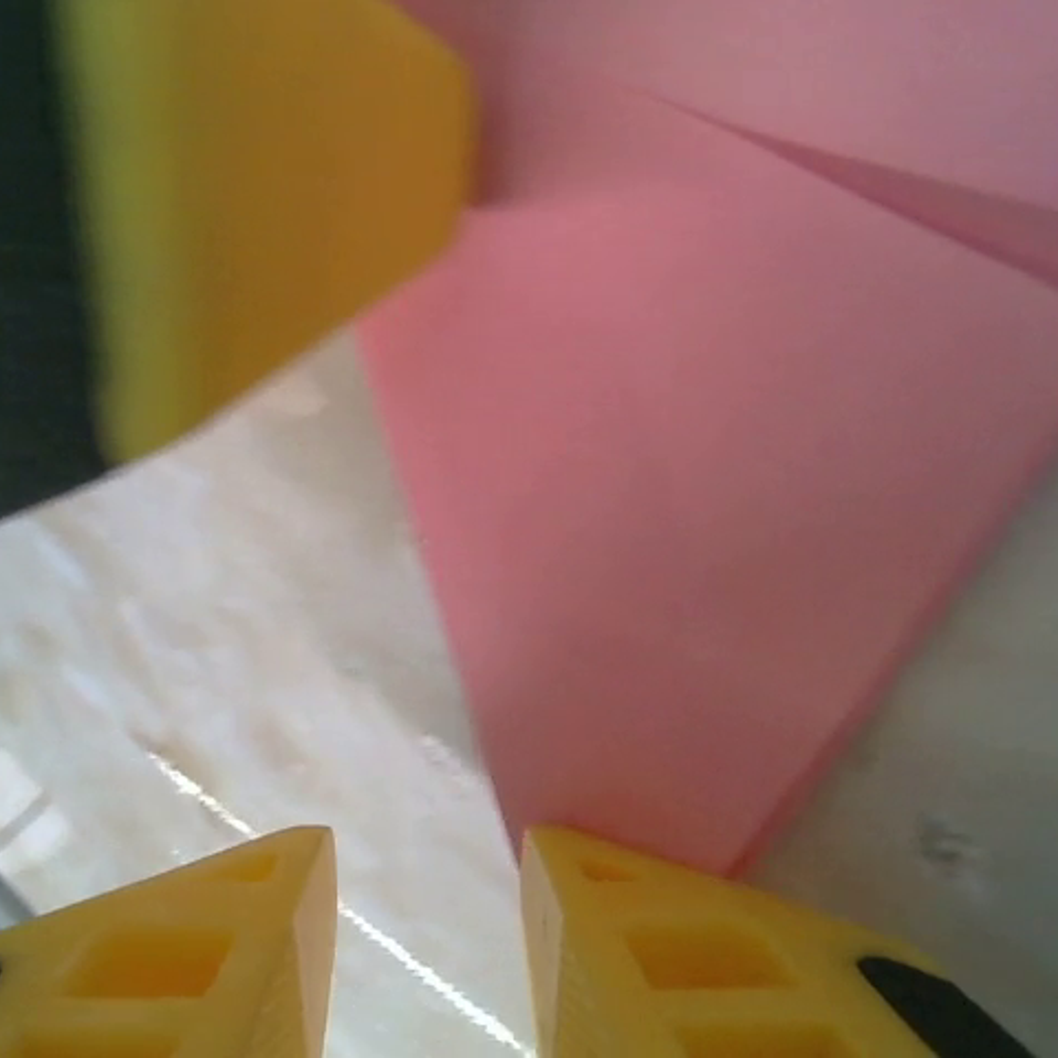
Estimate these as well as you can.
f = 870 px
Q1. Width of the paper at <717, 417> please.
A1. 0.058 m

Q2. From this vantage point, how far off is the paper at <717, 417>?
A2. 0.073 m

